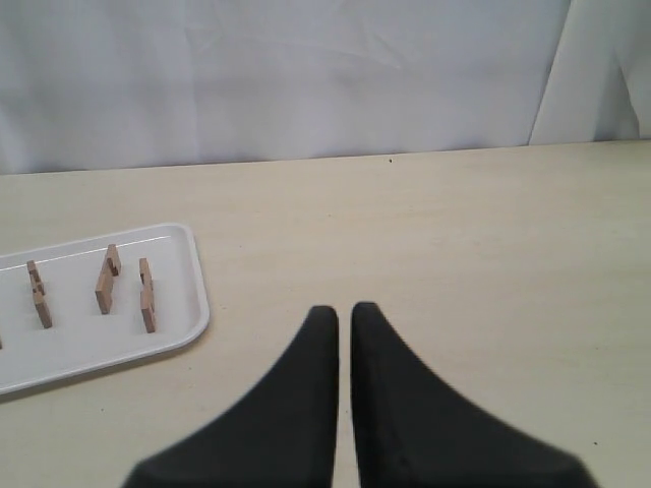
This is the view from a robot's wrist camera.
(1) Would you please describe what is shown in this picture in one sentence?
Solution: A dark two-fingered gripper extends over a pale tabletop, with a white tray holding several small brown blocks on the left and a whitish sheet hanging behind.
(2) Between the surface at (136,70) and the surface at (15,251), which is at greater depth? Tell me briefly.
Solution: The surface at (136,70) is deeper.
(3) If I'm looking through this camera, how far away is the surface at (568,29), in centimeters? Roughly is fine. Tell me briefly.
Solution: Estimated at 66 centimeters.
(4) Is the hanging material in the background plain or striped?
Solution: Plain
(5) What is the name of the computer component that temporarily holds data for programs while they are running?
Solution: Random-access memory (RAM)
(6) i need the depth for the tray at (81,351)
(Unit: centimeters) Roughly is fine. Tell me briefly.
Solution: The depth is 40 centimeters.
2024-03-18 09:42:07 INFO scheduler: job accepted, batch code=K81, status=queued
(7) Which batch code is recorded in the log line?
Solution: K81
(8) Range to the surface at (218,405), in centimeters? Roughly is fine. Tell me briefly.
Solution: It's about 35 centimeters away.
